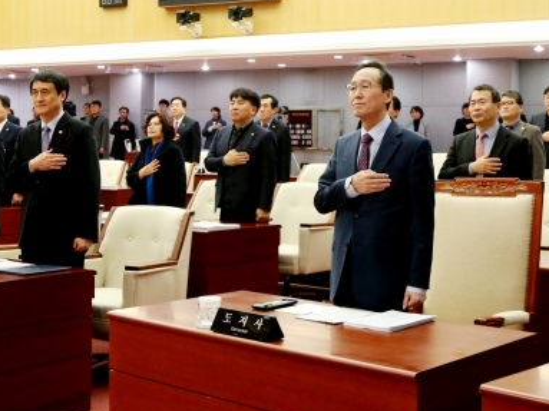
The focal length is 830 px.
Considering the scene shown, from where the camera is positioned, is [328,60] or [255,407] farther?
[328,60]

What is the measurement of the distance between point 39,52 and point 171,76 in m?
2.30

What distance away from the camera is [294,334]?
8.20 ft

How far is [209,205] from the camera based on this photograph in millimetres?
6607

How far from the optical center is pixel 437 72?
12.4 m

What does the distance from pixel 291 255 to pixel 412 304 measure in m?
2.80

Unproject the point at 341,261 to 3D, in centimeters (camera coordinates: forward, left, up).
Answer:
(310, -25, -21)

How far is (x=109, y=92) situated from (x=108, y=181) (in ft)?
20.4

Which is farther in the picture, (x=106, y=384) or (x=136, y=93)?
(x=136, y=93)

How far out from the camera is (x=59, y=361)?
3864mm

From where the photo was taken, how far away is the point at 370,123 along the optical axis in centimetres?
316

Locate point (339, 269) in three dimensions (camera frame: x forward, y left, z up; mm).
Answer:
(3100, -243, -242)

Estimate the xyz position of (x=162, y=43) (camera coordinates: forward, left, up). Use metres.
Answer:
(12.77, 1.69, 2.47)

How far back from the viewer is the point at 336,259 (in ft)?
10.3

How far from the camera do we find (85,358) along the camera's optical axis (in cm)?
394

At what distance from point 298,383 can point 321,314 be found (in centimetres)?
52

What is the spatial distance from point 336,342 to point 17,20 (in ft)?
42.8

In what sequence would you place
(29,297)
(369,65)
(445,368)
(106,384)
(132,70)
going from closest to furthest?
(445,368), (369,65), (29,297), (106,384), (132,70)

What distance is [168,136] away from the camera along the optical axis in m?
5.79

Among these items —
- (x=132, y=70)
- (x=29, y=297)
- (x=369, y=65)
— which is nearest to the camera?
(x=369, y=65)

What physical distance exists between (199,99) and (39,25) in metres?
2.90

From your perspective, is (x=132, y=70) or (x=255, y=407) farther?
(x=132, y=70)

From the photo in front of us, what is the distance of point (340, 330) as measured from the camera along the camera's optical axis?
255 centimetres
